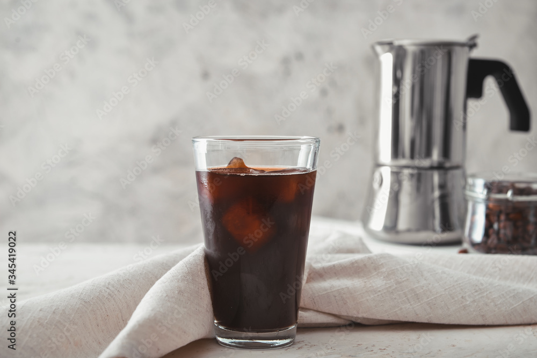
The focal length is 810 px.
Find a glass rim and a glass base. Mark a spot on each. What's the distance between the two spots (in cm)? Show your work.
Glass rim: pixel (256, 140), depth ≈ 51.2 cm
Glass base: pixel (255, 338), depth ≈ 52.0 cm
Difference in the image plane ≈ 12.7 cm
Depth difference = 52.0 - 51.2 = 0.8 cm
Straight-line distance = √(difference in the image plane² + depth difference²) = √(12.7² + 0.8²) = 12.7 cm
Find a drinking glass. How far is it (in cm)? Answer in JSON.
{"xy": [255, 232], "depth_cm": 51.3}
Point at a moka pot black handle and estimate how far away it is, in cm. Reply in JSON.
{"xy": [504, 87], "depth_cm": 84.4}
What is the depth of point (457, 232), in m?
0.85
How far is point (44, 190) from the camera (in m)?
1.03
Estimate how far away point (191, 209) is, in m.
1.06
